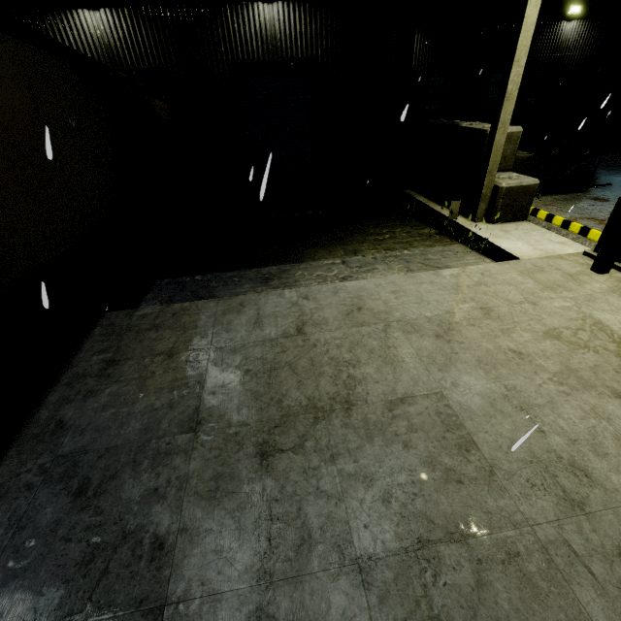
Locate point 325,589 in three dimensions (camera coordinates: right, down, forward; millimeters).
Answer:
(96, 1775, 1976)

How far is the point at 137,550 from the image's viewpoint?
2209mm

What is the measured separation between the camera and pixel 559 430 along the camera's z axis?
2.79m

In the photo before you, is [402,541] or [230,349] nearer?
[402,541]

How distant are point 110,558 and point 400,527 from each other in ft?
6.76

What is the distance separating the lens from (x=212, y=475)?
262 centimetres

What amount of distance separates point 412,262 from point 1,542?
718cm

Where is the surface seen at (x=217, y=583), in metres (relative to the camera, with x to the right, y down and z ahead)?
(-0.61, 1.79, 2.03)

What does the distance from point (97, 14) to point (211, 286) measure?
9.30 metres

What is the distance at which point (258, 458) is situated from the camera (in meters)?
2.73

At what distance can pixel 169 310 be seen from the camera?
4801 millimetres

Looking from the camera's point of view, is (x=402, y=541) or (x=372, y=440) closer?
(x=402, y=541)

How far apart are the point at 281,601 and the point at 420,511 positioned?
3.64 feet

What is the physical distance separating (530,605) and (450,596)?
45cm

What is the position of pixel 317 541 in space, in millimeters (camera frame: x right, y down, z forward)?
(51, 1632, 2189)

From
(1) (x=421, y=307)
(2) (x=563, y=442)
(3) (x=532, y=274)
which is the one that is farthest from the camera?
(3) (x=532, y=274)

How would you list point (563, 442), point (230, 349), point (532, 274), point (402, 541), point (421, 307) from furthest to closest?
point (532, 274)
point (421, 307)
point (230, 349)
point (563, 442)
point (402, 541)

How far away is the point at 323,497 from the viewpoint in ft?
7.98

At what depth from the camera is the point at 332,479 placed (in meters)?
2.54

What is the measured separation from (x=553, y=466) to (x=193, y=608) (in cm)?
283

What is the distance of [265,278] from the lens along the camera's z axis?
6.80m

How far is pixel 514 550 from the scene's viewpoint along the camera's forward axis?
2084 millimetres
